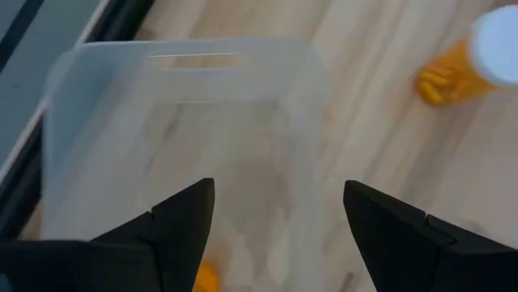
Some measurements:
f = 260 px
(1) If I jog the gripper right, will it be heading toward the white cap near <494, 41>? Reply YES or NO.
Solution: YES
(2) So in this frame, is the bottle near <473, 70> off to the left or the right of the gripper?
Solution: right
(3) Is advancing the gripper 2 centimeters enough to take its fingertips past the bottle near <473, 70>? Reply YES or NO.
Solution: NO
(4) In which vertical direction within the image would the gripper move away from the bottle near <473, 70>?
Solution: down
